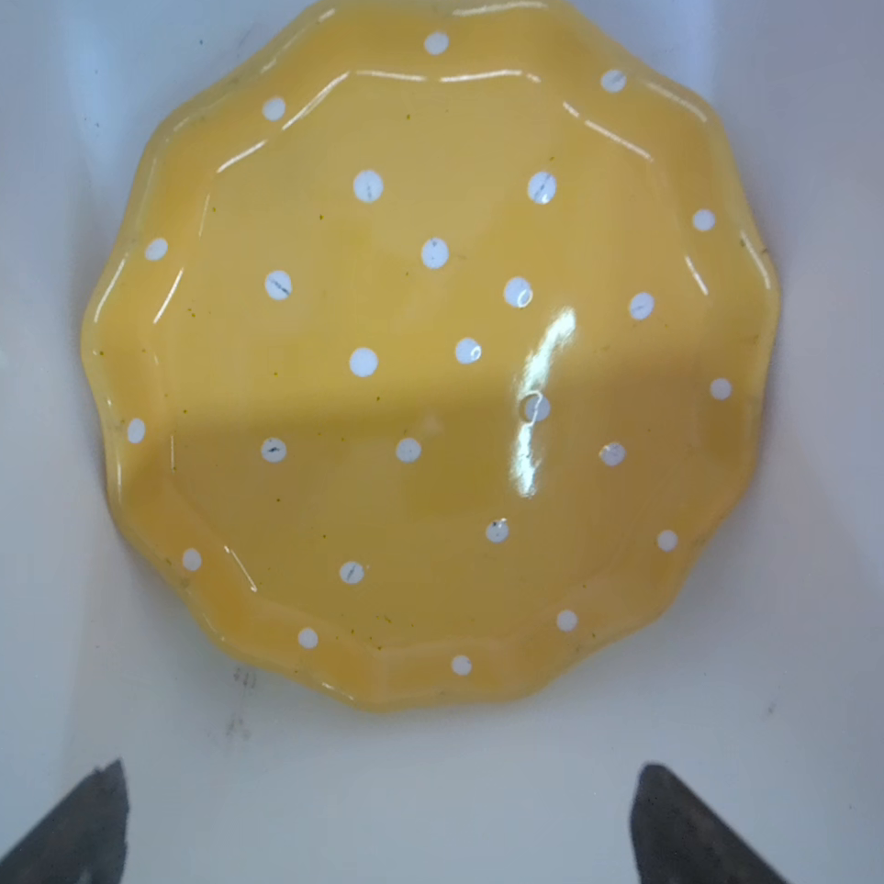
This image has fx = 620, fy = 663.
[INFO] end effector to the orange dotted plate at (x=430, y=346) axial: 12 centimetres
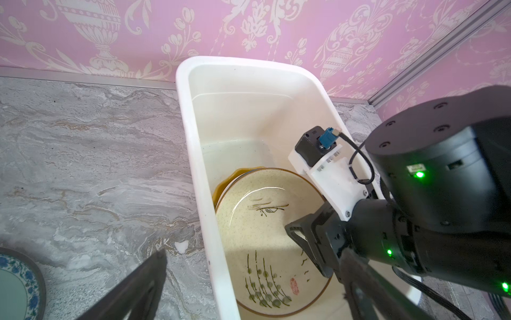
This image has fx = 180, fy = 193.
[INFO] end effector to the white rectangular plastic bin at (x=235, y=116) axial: 28 centimetres
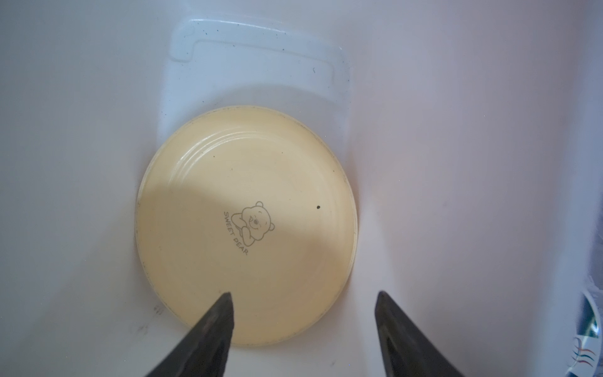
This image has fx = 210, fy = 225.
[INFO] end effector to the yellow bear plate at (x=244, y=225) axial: 9 centimetres
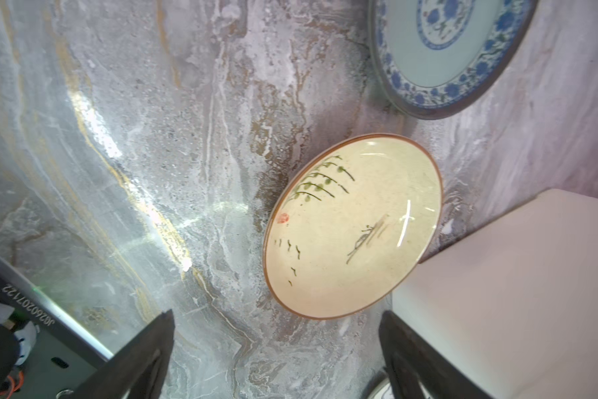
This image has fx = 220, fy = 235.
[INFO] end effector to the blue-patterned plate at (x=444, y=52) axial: 15 centimetres
